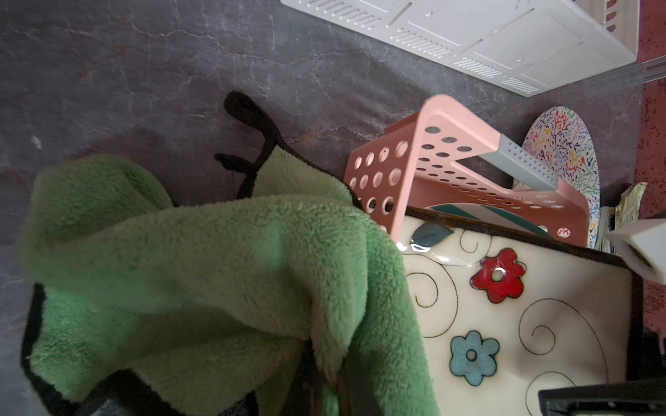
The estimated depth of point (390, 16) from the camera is 17 cm.
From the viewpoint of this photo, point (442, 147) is 15 cm away.
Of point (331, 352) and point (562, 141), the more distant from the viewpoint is point (562, 141).
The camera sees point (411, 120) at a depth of 12 cm.
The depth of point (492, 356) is 17 cm.
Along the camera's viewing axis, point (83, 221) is 10 cm out.
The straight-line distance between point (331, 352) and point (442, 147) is 13 cm.
